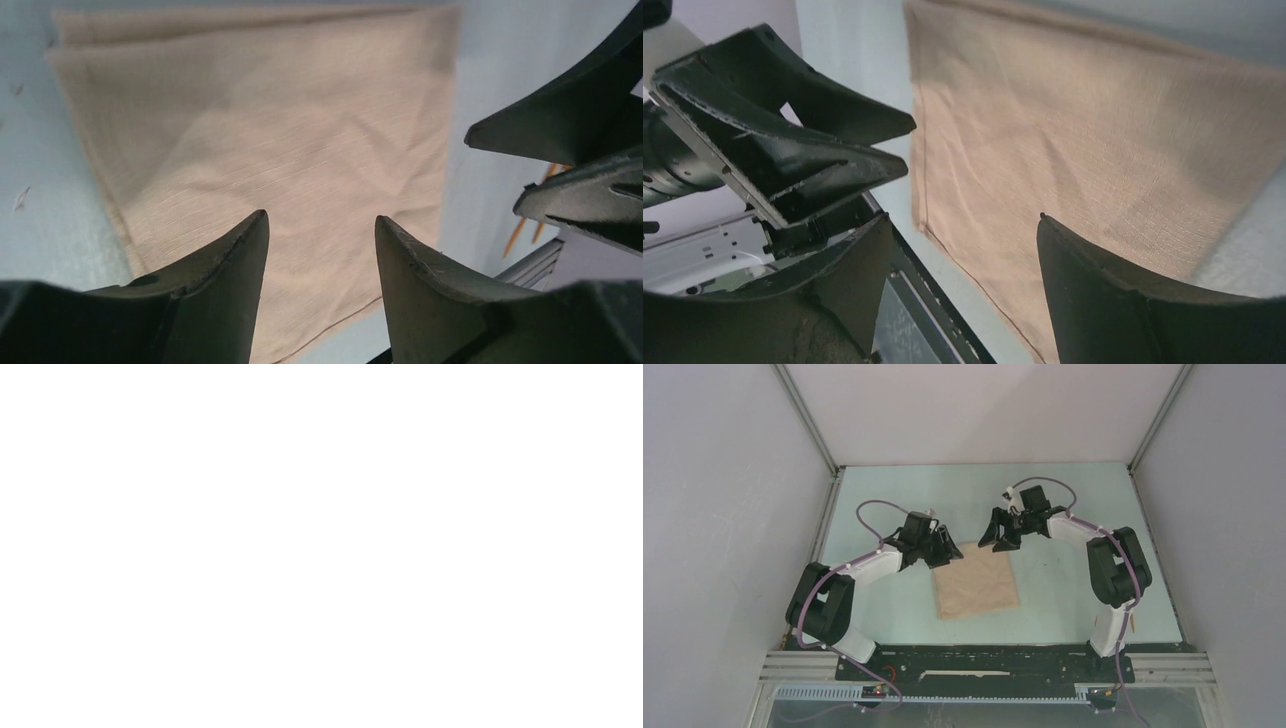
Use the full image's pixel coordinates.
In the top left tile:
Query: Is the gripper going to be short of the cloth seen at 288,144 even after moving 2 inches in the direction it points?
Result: yes
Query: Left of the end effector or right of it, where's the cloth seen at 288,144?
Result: left
